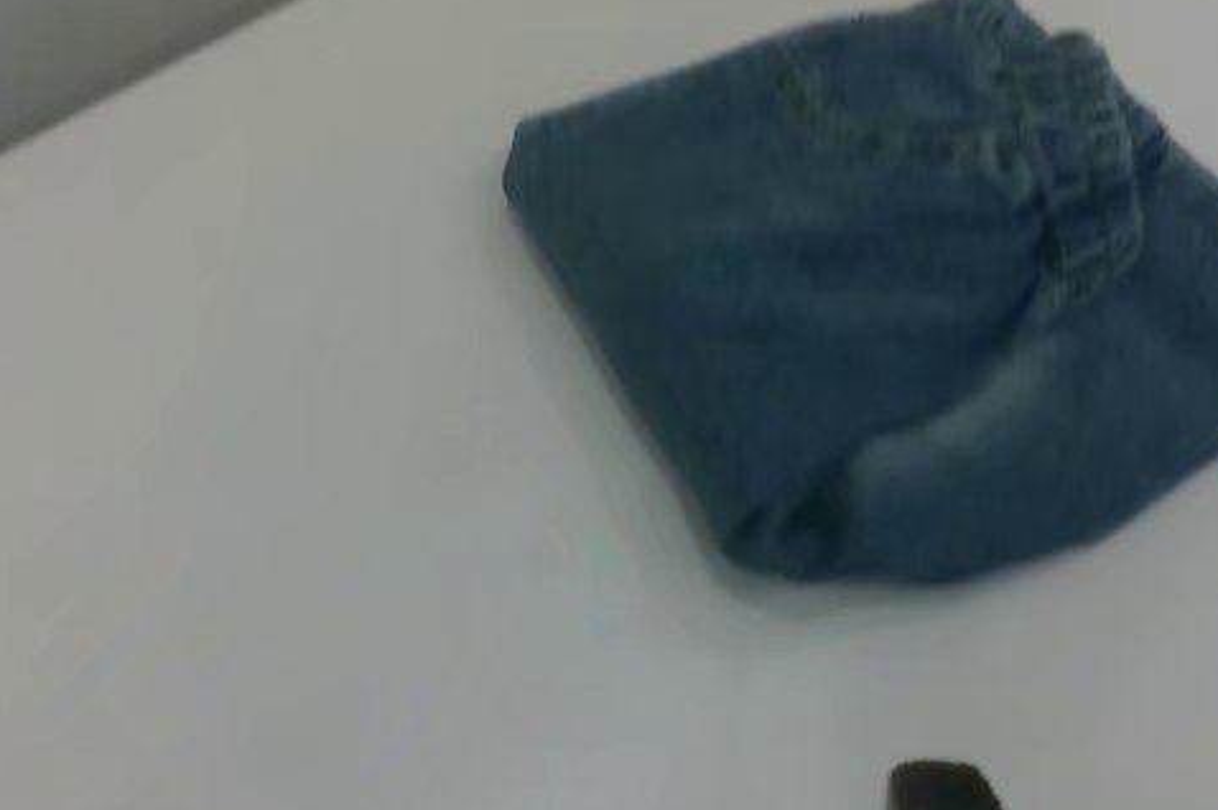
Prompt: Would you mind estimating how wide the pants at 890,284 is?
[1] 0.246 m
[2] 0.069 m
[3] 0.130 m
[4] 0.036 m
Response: 1

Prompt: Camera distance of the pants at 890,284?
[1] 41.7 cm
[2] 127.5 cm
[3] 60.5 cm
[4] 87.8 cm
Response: 3

